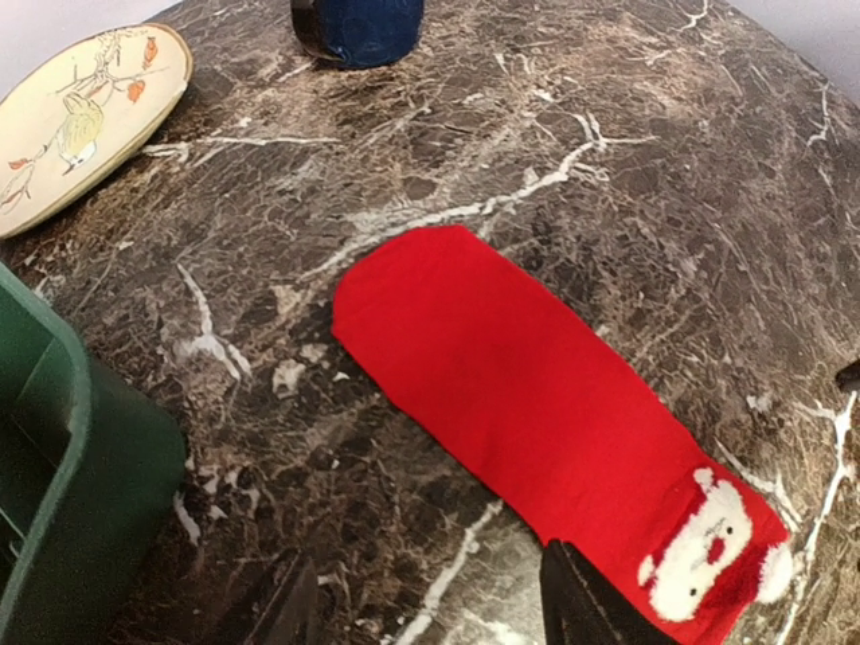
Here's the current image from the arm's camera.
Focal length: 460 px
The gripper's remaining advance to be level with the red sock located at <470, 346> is 10 centimeters.
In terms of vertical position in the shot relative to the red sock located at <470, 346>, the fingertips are further down.
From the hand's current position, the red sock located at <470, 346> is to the right.
